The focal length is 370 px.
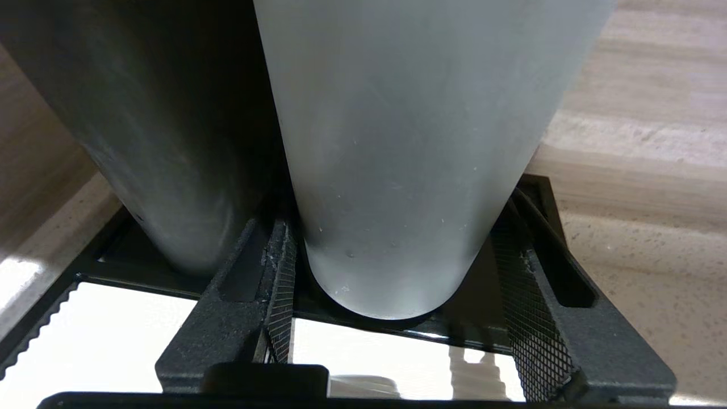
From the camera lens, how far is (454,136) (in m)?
0.067

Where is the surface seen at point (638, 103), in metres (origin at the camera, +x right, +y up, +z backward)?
(0.136, 0.052, -0.180)

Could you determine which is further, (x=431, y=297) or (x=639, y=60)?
(x=639, y=60)

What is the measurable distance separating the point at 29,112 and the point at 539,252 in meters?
0.241

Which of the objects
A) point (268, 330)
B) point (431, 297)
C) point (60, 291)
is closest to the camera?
point (268, 330)

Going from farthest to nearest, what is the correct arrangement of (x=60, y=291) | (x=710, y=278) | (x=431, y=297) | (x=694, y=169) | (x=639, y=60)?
(x=710, y=278)
(x=694, y=169)
(x=639, y=60)
(x=60, y=291)
(x=431, y=297)

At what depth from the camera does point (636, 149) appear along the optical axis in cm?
19.5

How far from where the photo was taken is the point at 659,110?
180 mm

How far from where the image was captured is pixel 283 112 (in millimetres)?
79

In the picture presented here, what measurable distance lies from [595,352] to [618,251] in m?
0.194

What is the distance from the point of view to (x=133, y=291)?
0.481 ft

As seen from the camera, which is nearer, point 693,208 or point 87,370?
point 87,370

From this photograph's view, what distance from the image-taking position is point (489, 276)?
0.160 meters

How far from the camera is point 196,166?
108mm

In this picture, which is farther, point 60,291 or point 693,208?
point 693,208

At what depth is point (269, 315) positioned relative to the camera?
0.085m

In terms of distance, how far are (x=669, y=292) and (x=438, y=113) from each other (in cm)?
24.9

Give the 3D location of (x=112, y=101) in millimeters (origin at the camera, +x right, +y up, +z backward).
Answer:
(-62, 26, -89)

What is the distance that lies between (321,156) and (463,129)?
0.098 feet

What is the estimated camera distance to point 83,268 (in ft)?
0.499

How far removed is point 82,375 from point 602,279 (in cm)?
26.9

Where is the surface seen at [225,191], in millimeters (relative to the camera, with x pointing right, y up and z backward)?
(-45, 6, -120)
